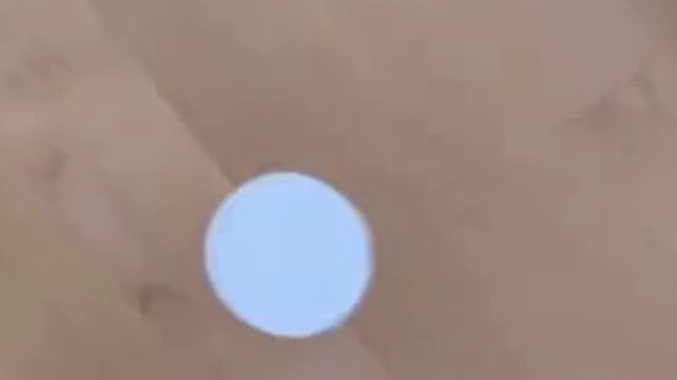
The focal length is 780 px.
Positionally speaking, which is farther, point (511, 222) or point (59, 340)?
point (511, 222)

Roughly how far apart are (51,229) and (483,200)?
0.128m

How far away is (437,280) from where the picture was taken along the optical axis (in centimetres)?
23.7

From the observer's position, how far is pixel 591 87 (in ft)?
0.801

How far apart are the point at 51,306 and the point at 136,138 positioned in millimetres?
55

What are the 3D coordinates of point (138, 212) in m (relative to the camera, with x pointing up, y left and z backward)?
(-0.007, 0.058, -0.223)

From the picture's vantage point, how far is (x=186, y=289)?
0.739 ft

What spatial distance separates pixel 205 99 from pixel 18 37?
5.5cm

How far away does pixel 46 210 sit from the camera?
0.718 ft

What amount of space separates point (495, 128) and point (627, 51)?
1.82 inches

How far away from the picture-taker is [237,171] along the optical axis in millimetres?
228

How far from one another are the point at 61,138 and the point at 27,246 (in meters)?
0.033

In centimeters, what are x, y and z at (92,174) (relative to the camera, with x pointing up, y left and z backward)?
(0.4, 7.1, -22.1)

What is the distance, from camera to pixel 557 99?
0.243 metres

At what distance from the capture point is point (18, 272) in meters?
0.217

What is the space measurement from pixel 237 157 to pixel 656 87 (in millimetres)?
128

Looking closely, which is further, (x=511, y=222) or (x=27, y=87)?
(x=511, y=222)

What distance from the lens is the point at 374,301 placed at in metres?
0.234

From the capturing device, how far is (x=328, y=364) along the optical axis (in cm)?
23.2

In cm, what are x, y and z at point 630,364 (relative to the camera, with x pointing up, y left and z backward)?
(-5.5, -9.1, -24.7)
